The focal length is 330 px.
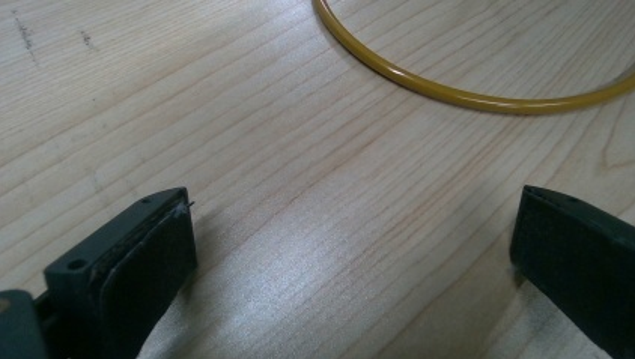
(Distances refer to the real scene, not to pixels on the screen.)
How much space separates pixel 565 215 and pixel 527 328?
39 mm

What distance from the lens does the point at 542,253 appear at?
0.073 metres

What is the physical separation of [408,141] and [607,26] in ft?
0.353

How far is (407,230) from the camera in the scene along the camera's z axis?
10.0 cm

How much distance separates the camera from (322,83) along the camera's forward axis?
126mm

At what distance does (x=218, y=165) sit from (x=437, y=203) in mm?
72

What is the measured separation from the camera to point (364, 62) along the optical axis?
12.8cm

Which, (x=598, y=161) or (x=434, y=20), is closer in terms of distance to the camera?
(x=598, y=161)

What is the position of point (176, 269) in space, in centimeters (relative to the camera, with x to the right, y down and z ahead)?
(-3.3, 2.1, 7.6)

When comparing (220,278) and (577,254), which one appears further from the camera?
(220,278)

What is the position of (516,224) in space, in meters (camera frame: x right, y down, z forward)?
(0.049, 0.011, 0.080)

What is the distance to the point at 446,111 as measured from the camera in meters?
0.119

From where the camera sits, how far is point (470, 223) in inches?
3.94

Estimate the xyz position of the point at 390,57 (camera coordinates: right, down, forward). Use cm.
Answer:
(2.9, -4.9, 13.1)

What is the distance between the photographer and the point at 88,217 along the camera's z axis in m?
0.103

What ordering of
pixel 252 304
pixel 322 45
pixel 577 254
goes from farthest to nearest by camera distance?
pixel 322 45 → pixel 252 304 → pixel 577 254

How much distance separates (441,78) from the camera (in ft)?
0.414

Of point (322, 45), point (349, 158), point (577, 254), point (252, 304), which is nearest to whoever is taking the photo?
point (577, 254)

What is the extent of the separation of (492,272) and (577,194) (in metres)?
0.041

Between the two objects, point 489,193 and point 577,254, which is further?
point 489,193

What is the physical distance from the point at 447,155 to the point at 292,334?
0.075 meters

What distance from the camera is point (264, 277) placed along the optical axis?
0.309 feet

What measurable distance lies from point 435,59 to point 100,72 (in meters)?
0.135
